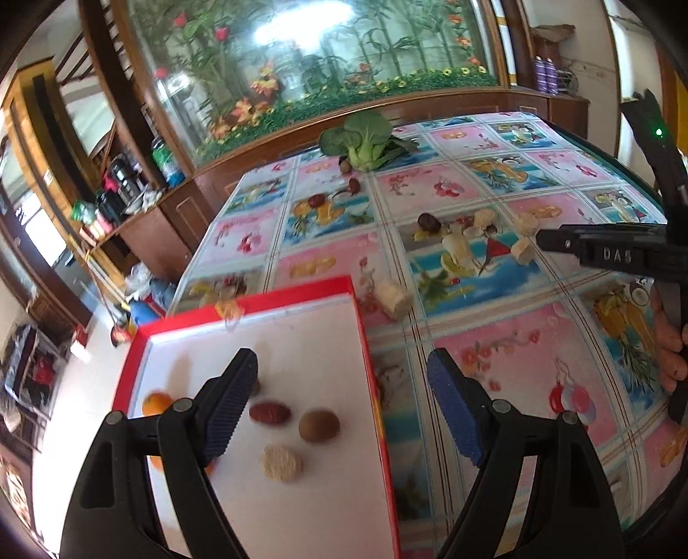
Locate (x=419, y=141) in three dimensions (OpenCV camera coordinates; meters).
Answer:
(0.157, -0.286, 0.460)

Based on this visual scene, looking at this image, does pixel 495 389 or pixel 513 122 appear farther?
pixel 513 122

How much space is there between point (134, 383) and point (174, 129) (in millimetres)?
1406

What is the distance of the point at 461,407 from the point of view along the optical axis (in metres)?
0.073

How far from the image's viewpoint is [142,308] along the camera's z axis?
4.213 ft

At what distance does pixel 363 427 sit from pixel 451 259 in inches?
6.78

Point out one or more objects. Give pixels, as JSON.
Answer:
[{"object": "red box", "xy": [360, 342]}]

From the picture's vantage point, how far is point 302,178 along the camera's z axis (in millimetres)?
490

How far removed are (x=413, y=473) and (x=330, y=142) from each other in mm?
454

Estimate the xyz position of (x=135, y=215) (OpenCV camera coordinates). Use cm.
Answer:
(-114.9, -37.8, 110.8)

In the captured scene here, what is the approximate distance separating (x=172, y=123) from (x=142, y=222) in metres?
0.575

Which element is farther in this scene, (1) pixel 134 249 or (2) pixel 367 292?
(1) pixel 134 249

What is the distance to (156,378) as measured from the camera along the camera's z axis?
0.730ft

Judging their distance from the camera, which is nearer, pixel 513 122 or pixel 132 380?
pixel 132 380

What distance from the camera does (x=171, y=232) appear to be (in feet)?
4.081

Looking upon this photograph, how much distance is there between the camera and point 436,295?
218 millimetres

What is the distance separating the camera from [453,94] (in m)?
0.984

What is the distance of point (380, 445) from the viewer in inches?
4.98
